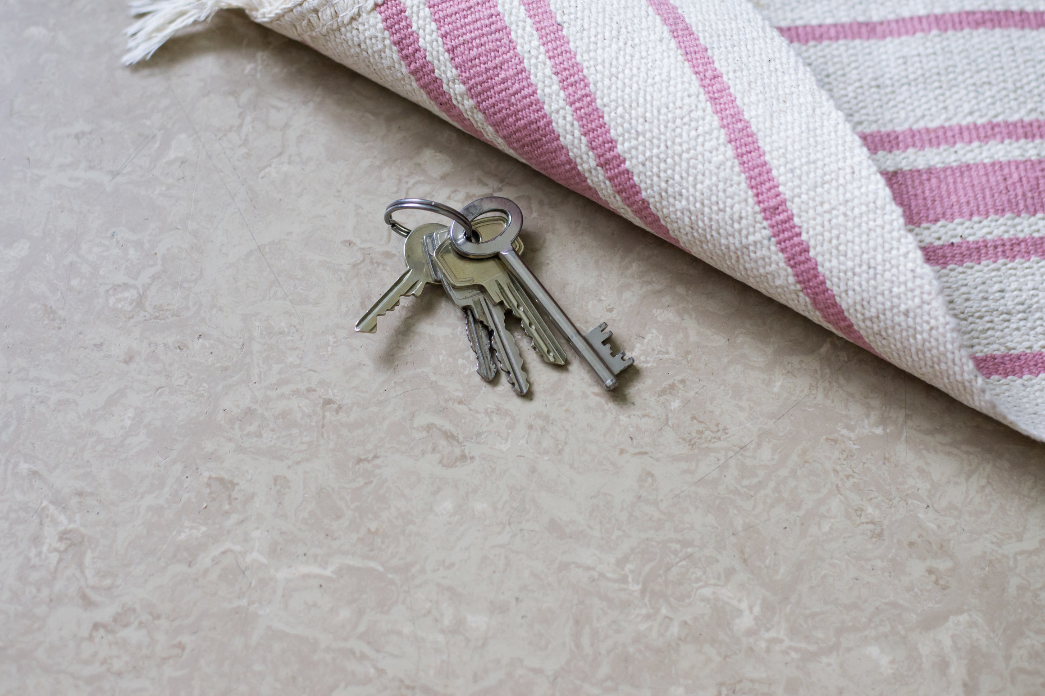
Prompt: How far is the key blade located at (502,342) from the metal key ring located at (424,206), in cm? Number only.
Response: 4.9

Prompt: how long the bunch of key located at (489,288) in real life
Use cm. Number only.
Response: 9.0

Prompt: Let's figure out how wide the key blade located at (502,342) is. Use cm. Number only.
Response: 0.7

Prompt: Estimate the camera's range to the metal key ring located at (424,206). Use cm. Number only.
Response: 37.5

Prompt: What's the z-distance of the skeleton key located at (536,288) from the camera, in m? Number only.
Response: 0.381

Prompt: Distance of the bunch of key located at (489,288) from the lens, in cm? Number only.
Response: 38.4

